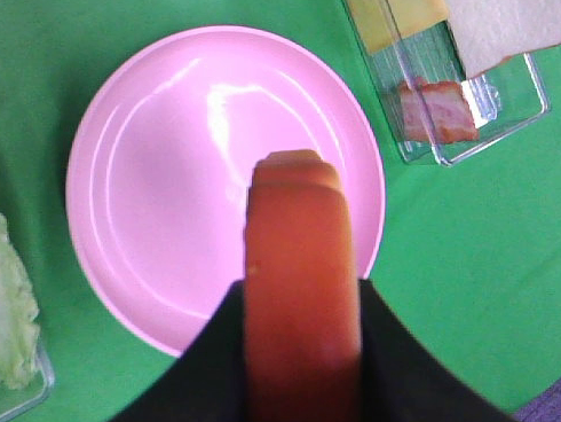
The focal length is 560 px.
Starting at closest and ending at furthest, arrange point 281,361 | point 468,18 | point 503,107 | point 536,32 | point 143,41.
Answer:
1. point 281,361
2. point 143,41
3. point 536,32
4. point 468,18
5. point 503,107

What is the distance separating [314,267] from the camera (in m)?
0.091

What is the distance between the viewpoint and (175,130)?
354 mm

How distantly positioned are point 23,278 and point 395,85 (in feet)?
0.960

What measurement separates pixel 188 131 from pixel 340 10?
0.166m

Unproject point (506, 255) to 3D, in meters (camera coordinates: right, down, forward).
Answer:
(0.198, 0.038, 0.495)

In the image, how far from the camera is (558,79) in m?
0.545

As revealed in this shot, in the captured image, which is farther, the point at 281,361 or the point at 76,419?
the point at 76,419

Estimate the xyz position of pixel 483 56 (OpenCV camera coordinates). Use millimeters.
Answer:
(170, -129, 463)

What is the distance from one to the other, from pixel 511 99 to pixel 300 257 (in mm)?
466

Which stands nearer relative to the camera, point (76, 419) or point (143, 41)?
point (76, 419)

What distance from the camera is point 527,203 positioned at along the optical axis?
0.513 m

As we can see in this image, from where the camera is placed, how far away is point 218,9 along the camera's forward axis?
38.3 cm

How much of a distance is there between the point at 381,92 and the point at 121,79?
0.683ft

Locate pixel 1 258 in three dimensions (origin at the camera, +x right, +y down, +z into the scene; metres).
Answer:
(-0.124, 0.021, 0.260)

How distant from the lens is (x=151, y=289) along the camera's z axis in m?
0.336

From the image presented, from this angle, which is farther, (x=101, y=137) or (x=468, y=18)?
(x=468, y=18)

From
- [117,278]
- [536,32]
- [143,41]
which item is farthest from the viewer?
[536,32]

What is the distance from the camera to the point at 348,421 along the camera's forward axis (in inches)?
3.45

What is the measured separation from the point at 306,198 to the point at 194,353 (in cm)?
3.0

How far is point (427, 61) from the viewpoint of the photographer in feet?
1.532

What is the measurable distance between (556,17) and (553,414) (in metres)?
1.627

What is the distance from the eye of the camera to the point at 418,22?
37.8cm
